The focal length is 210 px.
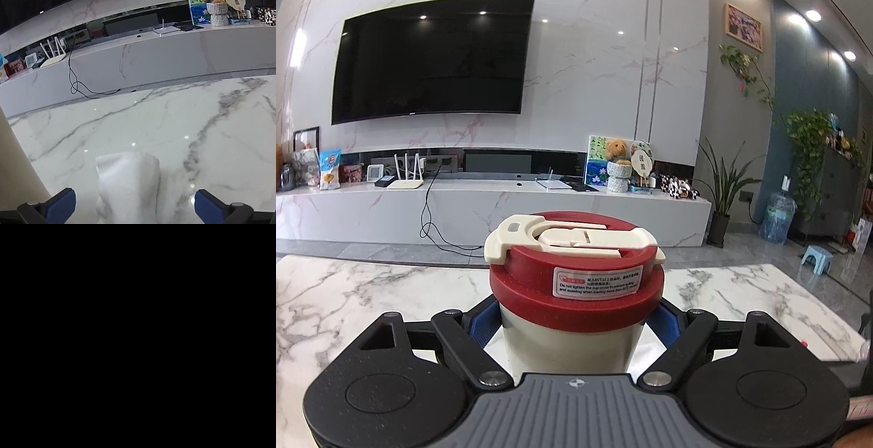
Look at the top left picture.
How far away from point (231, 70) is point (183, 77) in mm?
338

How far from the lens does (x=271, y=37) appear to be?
119.5 cm

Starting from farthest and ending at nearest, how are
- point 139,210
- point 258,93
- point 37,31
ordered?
point 37,31 > point 258,93 > point 139,210

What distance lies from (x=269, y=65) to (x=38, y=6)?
1710mm

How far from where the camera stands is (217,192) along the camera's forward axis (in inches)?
7.87

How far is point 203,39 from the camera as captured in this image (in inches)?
50.65

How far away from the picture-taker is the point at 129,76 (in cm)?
146.7

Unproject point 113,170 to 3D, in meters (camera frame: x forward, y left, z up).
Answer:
(0.212, 0.025, -0.059)

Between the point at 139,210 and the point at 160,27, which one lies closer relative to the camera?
the point at 139,210

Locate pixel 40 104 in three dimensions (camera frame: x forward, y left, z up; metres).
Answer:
(1.611, 0.775, 0.074)

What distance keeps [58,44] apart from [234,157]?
5.384ft

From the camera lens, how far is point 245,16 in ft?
4.222

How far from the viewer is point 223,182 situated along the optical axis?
208 mm

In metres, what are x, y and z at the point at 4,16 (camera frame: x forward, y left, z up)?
(1.396, 1.070, 0.814)

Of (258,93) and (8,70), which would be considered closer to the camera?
(258,93)

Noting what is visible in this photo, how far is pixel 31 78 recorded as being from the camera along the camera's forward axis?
1.500 meters

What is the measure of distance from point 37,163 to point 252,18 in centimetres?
162.4

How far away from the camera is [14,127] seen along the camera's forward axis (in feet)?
1.517

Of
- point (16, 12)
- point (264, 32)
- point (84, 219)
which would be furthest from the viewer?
point (16, 12)

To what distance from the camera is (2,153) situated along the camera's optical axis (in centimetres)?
14.0

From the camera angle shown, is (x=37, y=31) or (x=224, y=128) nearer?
(x=224, y=128)

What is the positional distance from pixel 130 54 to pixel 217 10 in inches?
26.06

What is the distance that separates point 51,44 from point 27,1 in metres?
0.418
